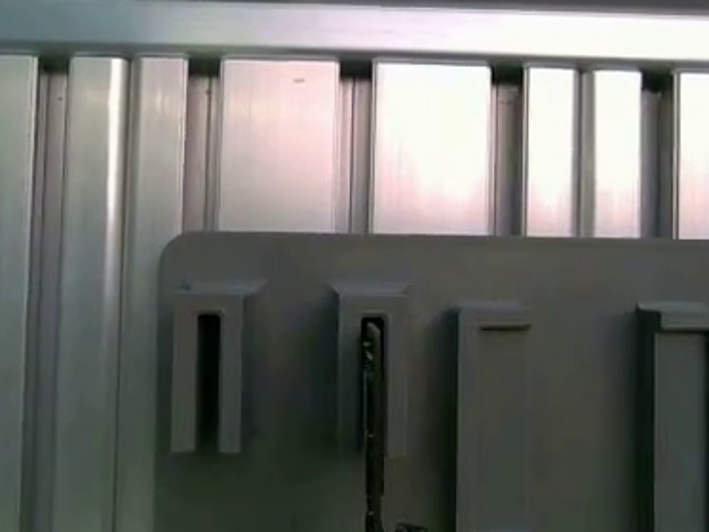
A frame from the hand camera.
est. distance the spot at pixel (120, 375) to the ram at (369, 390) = 6.9 cm.
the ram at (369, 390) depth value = 16.1 cm.
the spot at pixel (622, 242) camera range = 19.2 cm.
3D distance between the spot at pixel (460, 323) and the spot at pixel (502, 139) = 5.2 cm.
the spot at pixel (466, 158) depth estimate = 19.5 cm.
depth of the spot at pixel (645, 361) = 18.8 cm.
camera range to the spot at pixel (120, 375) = 19.0 cm.
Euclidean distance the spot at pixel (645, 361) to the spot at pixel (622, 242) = 3.0 cm.
